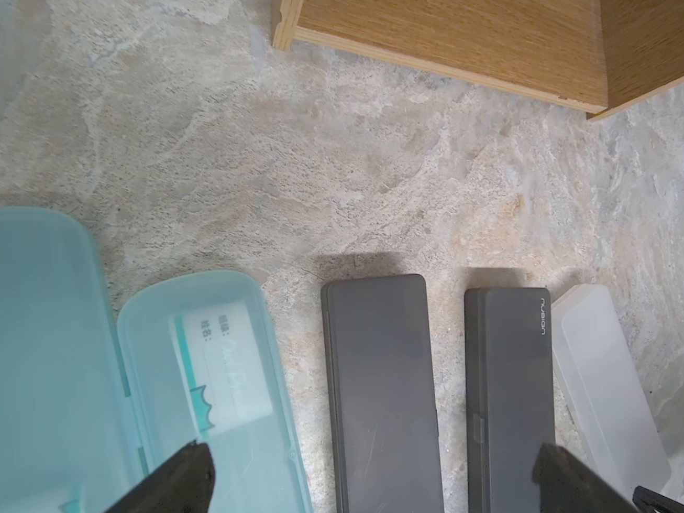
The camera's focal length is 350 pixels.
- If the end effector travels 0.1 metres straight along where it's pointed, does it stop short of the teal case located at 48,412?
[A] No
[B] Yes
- A
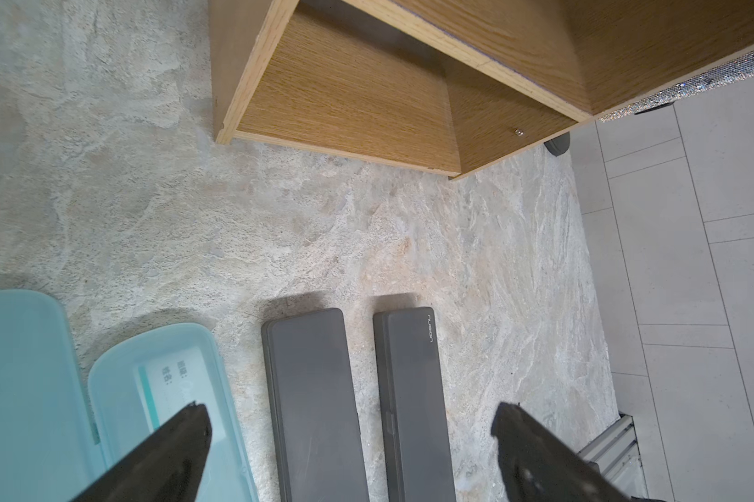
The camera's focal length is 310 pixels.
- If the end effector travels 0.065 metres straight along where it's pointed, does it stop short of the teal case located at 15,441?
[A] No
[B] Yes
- A
